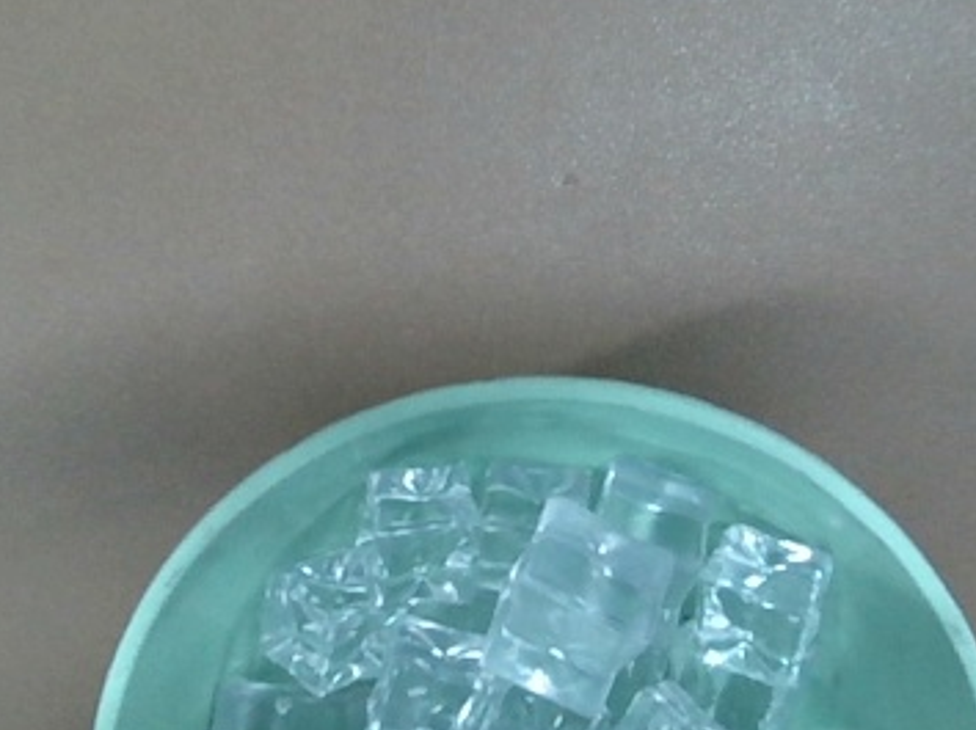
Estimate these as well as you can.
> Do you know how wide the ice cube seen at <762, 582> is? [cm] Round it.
2
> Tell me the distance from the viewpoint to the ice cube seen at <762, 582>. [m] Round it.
0.18
